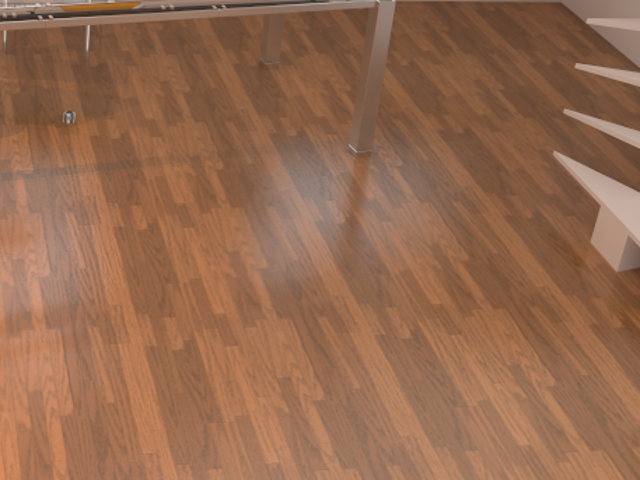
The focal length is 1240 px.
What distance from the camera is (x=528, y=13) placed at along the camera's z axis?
7426 millimetres

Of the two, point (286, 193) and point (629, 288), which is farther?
point (286, 193)

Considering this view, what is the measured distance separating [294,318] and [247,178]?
3.45ft

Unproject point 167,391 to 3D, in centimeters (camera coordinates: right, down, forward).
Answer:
(-48, 48, 387)

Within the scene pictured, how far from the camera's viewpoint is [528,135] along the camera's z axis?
19.4 feet

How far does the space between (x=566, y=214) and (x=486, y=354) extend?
1.19m

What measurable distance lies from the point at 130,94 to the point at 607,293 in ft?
7.85

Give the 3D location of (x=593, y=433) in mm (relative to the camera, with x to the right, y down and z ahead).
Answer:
(856, 610, 3961)

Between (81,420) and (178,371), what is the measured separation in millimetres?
402

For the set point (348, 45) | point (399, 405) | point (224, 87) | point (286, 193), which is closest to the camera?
point (399, 405)

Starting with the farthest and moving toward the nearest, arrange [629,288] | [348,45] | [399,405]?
[348,45], [629,288], [399,405]

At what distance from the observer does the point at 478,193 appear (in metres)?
5.33

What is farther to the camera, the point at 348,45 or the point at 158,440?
the point at 348,45

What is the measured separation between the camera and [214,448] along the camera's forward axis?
12.0 feet

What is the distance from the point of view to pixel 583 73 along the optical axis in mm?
6681

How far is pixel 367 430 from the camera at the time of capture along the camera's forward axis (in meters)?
3.82

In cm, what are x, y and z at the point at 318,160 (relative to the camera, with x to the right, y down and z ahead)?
(-1, -34, 543)

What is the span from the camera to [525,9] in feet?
24.6

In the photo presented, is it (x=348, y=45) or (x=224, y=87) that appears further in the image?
(x=348, y=45)

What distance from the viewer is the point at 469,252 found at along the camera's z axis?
4876 mm

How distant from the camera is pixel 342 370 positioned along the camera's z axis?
409 cm

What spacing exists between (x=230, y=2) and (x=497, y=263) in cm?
144

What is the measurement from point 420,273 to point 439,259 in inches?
5.6
